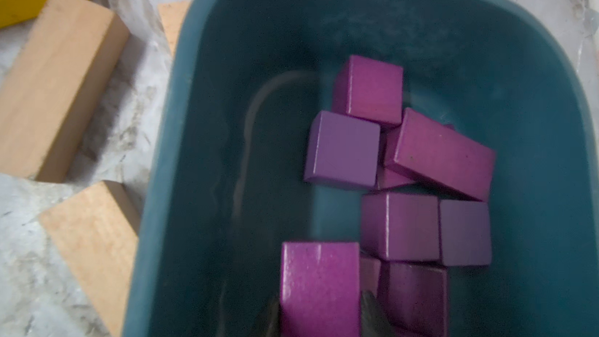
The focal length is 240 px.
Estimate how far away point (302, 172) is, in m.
0.134
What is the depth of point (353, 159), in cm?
11.2
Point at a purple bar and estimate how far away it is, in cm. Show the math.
Pixel: (431, 153)
Opposite edges: (389, 133), (491, 179)
Apparent size = sqrt((491 - 389)^2 + (179 - 133)^2) = 112 px
Actual size ≈ 6.2 cm
Depth = focal length * actual size / apparent size = 240 * 6.2 / 112 = 13.3 cm
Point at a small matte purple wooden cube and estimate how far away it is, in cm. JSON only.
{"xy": [319, 287], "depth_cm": 8.7}
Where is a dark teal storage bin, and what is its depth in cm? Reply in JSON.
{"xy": [288, 9], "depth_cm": 9.9}
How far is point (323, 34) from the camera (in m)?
0.117
